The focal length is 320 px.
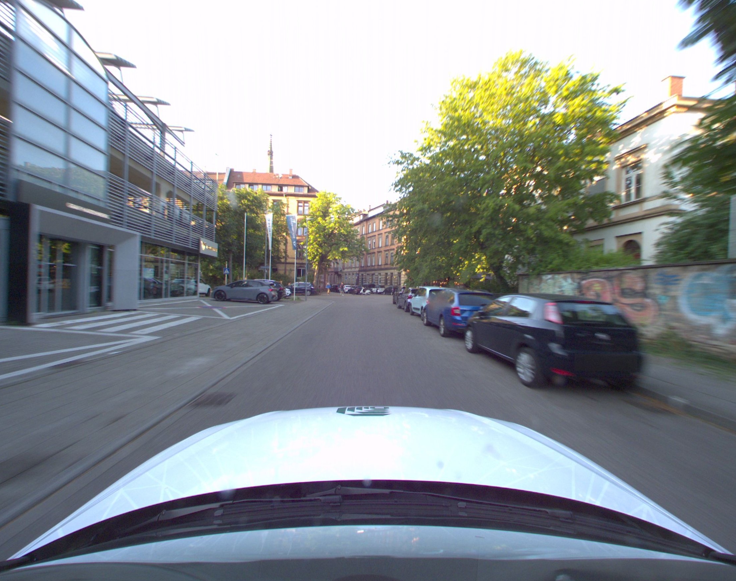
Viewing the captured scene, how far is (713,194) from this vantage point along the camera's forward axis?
205 inches

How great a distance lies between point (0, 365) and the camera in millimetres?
5092

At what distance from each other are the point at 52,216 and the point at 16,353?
4721 mm

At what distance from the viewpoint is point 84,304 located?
1089cm

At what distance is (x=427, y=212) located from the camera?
15.2m

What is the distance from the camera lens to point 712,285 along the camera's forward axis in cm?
712

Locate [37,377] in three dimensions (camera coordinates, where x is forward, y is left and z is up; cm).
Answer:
(470, 497, -129)

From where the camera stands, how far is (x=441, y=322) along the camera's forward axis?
10.00m

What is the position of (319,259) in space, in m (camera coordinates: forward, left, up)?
(40.63, 6.22, 3.97)

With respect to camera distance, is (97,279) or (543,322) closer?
(543,322)

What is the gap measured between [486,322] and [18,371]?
8233 mm

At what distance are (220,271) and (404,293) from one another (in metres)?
33.1

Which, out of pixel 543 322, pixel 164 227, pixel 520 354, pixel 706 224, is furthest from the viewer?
pixel 164 227

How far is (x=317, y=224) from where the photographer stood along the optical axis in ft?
130

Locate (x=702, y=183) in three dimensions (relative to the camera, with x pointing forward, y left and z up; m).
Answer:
(5.42, -5.48, 1.74)

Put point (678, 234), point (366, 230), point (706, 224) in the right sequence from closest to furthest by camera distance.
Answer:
point (706, 224) → point (678, 234) → point (366, 230)

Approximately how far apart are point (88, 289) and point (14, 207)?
3095 mm

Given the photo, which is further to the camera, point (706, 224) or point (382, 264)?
point (382, 264)

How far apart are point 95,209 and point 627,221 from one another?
23.5m

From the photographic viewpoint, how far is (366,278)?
68.2m

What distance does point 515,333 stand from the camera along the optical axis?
5.63m

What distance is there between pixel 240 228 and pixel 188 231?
8.66m

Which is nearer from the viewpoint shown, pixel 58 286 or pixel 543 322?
pixel 543 322
